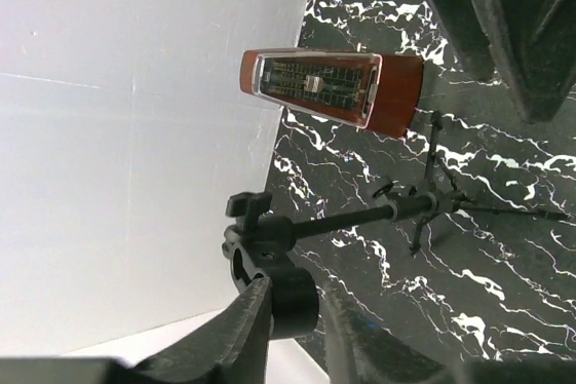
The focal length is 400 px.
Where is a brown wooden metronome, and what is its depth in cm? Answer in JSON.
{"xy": [365, 90], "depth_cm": 44.0}
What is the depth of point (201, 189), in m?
0.646
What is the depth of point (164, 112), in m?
0.547
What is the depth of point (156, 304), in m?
0.710
